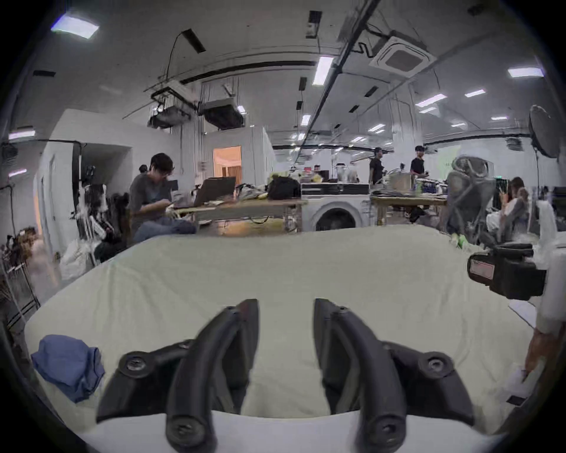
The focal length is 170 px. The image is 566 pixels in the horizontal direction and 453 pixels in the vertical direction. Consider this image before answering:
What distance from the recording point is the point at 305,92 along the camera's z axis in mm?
5837

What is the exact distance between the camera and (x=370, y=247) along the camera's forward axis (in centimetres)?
67.5

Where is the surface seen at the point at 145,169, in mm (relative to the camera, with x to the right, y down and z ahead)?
(-2829, -1177, 2555)

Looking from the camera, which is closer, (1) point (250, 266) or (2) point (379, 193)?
(1) point (250, 266)

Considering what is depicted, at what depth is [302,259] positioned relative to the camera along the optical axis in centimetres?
61.6

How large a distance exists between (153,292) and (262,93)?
799.2 cm

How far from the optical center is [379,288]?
0.389 m

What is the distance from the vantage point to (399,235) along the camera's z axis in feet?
2.599

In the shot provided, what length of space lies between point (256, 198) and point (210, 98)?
20.442 ft

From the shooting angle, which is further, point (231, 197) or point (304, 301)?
point (231, 197)

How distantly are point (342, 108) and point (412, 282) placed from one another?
9.248m

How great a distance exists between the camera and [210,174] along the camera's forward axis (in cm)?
575.9

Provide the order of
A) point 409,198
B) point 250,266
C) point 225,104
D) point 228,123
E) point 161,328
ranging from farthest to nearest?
point 228,123, point 225,104, point 409,198, point 250,266, point 161,328

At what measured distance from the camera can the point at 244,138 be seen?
5.530 metres

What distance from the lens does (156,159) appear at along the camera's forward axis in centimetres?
119.0

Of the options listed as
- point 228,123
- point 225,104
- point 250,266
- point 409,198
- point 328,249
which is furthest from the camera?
point 228,123

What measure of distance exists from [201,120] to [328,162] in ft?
19.342

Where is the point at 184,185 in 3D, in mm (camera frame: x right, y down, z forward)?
(-3468, -1477, 5142)

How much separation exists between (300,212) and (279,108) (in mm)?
7688

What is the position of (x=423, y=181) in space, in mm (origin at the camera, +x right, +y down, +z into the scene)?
(1608, -528, 1448)

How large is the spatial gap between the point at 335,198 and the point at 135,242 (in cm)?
176.7

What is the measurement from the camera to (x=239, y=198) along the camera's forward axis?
132.9 centimetres
